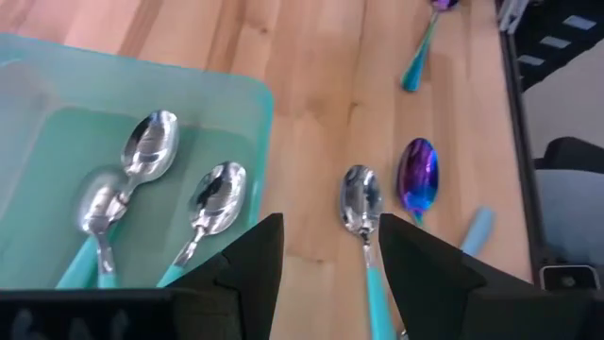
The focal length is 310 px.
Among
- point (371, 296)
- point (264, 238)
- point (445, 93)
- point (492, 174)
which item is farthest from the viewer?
point (445, 93)

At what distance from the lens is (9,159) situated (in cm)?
22.4

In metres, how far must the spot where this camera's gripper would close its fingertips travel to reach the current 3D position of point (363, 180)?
0.15

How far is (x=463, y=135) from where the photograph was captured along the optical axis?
31.4 cm

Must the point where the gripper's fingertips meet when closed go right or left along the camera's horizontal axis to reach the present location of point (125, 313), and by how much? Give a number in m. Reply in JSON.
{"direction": "left", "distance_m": 0.031}

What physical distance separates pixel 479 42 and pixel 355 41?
0.16m

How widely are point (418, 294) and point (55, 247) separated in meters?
0.24

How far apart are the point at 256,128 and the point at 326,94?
7.9 cm

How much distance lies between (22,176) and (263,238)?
240mm

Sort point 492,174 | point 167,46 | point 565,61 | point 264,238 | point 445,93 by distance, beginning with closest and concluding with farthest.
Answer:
1. point 264,238
2. point 167,46
3. point 492,174
4. point 445,93
5. point 565,61

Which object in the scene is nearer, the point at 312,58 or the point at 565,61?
the point at 312,58

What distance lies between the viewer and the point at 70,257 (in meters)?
0.21

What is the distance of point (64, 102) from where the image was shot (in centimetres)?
24.6

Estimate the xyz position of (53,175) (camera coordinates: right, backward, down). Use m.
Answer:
(-0.188, -0.226, 0.002)

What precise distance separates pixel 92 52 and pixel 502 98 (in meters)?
0.42

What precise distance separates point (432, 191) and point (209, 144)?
0.20 meters

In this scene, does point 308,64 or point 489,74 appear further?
point 489,74

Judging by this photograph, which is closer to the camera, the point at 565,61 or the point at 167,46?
the point at 167,46

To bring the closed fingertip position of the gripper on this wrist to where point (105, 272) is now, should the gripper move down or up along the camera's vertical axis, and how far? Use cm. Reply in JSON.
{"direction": "down", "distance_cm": 4.9}

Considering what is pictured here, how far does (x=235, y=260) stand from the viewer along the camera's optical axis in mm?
70

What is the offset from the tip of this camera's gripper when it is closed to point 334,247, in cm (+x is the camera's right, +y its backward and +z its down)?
(1.4, -13.9, 4.2)

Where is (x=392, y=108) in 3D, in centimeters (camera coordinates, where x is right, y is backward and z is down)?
(8.8, -30.8, -6.5)

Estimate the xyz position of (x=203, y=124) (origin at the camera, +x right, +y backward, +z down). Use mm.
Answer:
(-87, -263, -42)

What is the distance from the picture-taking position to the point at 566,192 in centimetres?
56.9

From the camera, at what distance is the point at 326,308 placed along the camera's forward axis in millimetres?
232

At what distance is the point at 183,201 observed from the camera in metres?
0.24

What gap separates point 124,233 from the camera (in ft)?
0.73
